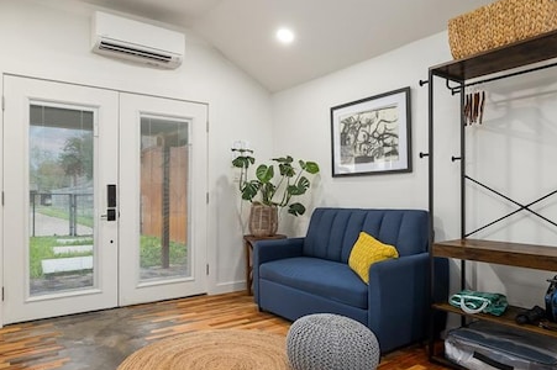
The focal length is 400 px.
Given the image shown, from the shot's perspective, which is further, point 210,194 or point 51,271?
point 210,194

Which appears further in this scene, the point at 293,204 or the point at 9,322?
the point at 293,204

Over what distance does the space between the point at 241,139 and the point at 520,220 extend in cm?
291

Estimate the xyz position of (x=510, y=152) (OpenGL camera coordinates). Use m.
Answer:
(1.60, 0.22, -2.89)

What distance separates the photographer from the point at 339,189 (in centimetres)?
427

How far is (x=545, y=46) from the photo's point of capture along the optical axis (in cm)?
242

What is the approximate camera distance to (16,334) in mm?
3033

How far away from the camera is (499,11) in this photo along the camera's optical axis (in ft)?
8.07

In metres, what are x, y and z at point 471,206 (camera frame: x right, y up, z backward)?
(1.46, -0.17, -3.13)

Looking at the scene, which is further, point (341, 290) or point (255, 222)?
point (255, 222)

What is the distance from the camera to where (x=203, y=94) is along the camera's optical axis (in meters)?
4.48

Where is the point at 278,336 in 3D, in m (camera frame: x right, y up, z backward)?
(-0.01, -1.22, -3.15)

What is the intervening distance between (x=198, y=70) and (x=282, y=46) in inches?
38.8

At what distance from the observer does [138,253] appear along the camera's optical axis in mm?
3979

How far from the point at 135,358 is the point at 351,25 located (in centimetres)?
324

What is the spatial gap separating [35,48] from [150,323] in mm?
2662

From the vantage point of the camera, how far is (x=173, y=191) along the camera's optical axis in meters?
4.25

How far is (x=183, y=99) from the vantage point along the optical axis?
4327mm

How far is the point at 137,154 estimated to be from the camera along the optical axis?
13.1 feet

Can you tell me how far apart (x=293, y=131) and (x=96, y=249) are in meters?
2.55

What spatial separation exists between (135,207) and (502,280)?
3.24 metres

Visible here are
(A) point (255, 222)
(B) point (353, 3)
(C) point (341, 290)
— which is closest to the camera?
(C) point (341, 290)

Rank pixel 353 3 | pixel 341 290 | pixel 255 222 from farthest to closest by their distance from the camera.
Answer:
pixel 255 222 → pixel 353 3 → pixel 341 290
